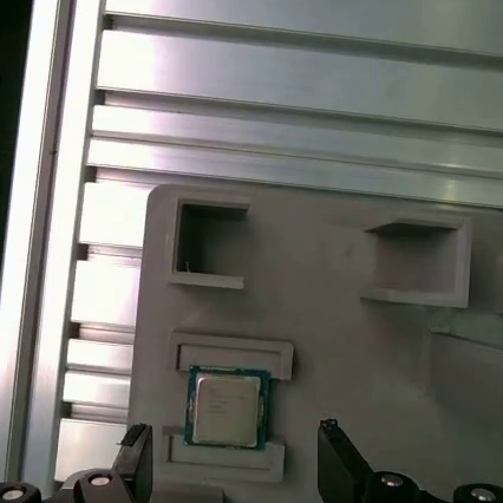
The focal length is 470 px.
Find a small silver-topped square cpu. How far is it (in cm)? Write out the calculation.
Location: (226, 398)
Endpoints: (189, 405), (265, 410)
Size in pixels = √((265 − 189)² + (410 − 405)²) = 76 px
Physical size ≈ 3.5 cm
Distance = focal length × physical size / size in pixels = 470 × 3.5 / 76 = 21.6 cm
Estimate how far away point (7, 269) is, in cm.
23.5
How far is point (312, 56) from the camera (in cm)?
24.1
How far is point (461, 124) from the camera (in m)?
0.241
